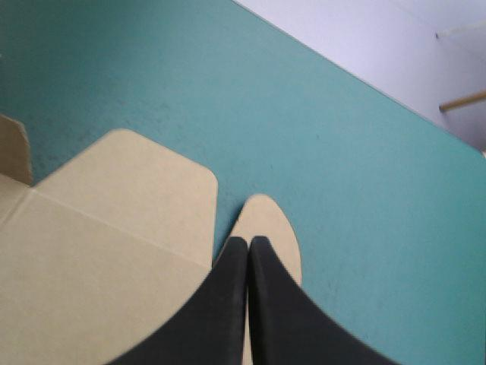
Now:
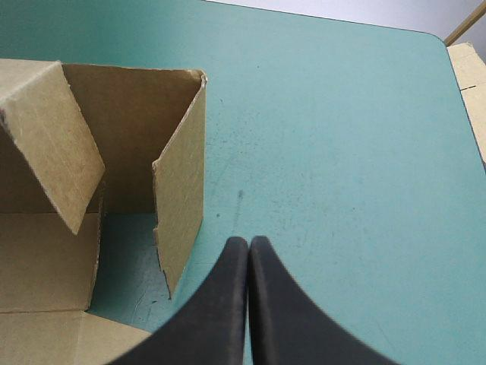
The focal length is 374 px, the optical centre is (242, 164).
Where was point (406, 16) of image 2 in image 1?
[423, 63]
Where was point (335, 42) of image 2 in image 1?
[394, 129]
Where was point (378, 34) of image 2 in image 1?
[434, 134]
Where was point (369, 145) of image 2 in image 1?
[397, 267]
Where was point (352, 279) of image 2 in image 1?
out of view
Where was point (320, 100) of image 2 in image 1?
[364, 198]
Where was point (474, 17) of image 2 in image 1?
[482, 93]
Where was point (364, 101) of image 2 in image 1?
[404, 212]
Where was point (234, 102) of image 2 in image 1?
[282, 173]
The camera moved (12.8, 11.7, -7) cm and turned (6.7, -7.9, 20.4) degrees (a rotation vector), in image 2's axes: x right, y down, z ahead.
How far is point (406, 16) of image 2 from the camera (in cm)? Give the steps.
Match in image 1: (423, 63)
Lens distortion: small
With the camera's turn undone = (423, 63) rotated by (-6.7, 7.9, -20.4) degrees = (440, 35)
Shift in x = 440 − 406 = 34 px
Pixels from centre = 440 − 242 = 198 px
Depth = (focal length × move right − pixels from centre × move ahead) ÷ shift = (374 × 12.8 − 198 × (-7)) ÷ 34 = (4787.2 − (-1386)) ÷ 34 = 6173.2 ÷ 34 = 181.6 cm
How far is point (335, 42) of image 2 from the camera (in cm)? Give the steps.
Match in image 1: (394, 129)
Lens distortion: small
With the camera's turn undone = (394, 129) rotated by (-6.7, 7.9, -20.4) degrees = (439, 108)
Shift in x = 439 − 335 = 104 px
Pixels from centre = 439 − 242 = 197 px
Depth = (focal length × move right − pixels from centre × move ahead) ÷ shift = (374 × 12.8 − 197 × (-7)) ÷ 104 = (4787.2 − (-1379)) ÷ 104 = 6166.2 ÷ 104 = 59.3 cm
